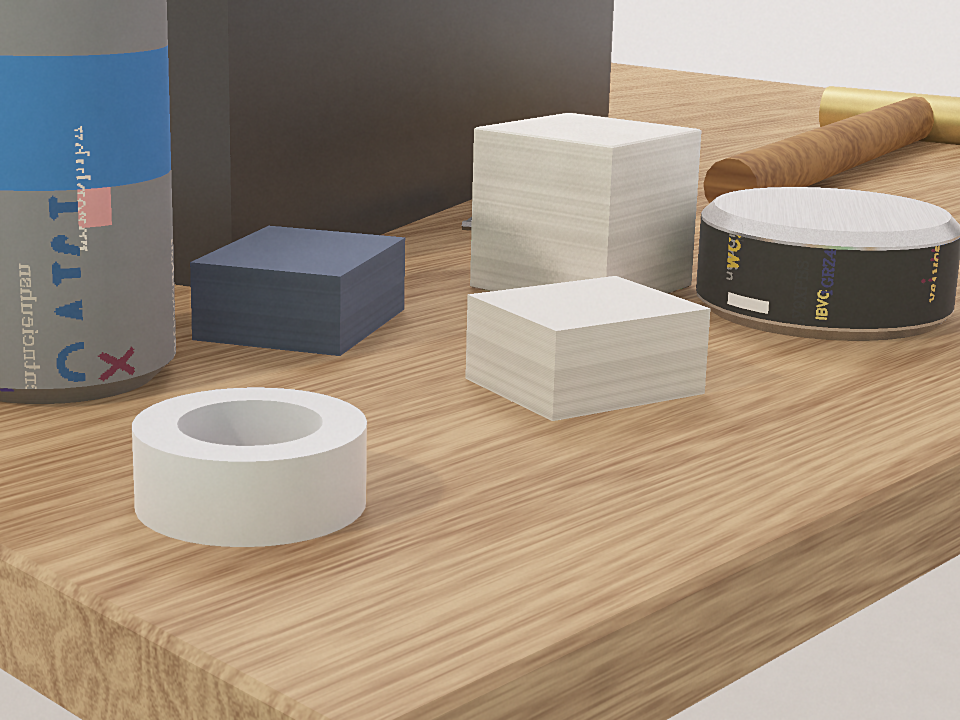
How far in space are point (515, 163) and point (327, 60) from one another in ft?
0.301

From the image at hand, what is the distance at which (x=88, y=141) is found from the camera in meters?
0.408

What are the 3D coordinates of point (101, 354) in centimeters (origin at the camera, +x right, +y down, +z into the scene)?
(-9.9, -0.1, 42.5)

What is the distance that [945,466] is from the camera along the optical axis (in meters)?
0.404

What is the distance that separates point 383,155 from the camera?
63.9 cm

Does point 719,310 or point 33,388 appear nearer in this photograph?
point 33,388

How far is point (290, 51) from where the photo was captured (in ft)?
1.848

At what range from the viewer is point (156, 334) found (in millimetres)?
438

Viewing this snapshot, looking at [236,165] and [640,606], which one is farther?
[236,165]

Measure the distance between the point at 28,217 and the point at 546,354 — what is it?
0.136m

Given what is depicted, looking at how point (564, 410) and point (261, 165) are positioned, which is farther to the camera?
point (261, 165)

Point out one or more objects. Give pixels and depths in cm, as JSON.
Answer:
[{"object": "block", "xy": [586, 346], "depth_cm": 42.6}]

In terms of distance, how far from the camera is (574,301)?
0.450m

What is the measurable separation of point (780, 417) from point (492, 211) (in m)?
0.155

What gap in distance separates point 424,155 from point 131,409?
0.902ft

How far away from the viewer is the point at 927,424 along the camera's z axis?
1.417 feet

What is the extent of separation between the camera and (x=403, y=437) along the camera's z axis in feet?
1.347

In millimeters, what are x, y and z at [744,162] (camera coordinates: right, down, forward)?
(113, -84, 692)
